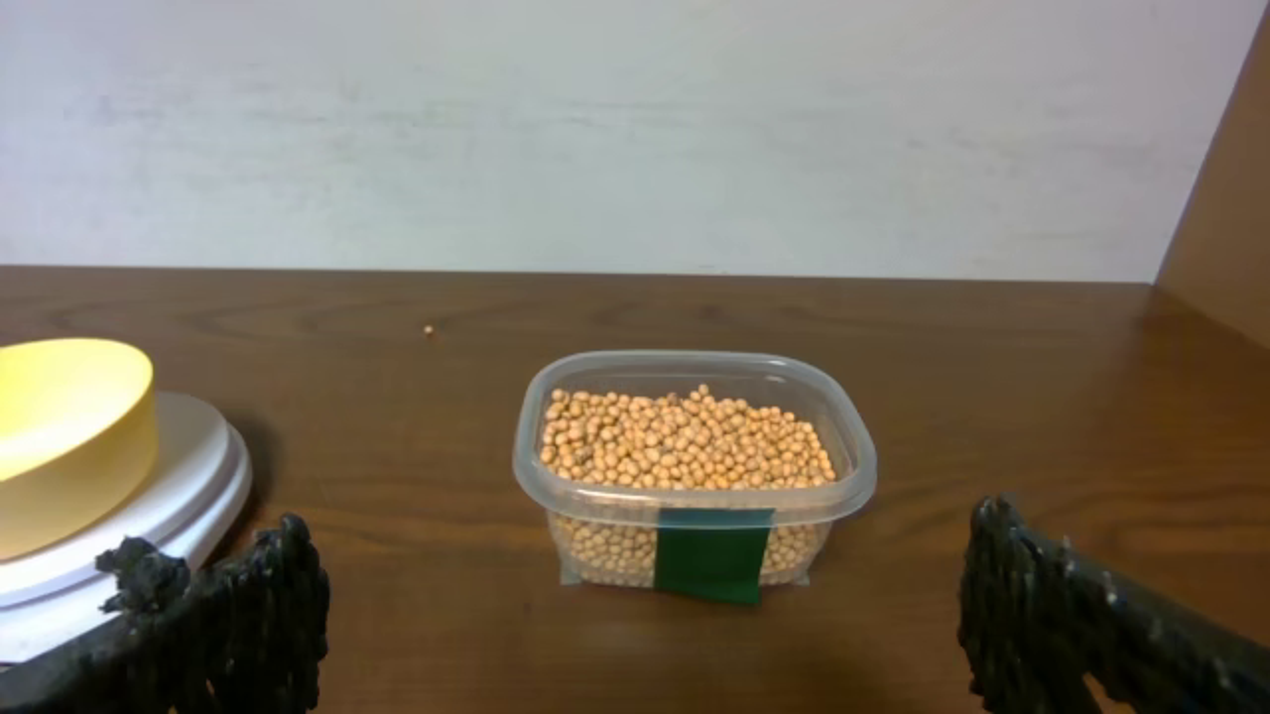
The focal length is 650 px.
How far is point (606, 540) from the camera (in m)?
0.273
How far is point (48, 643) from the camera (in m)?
0.246
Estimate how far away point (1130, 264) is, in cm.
63.1
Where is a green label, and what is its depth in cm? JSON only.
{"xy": [707, 568], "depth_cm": 28.0}
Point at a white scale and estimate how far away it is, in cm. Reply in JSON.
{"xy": [179, 512], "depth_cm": 28.7}
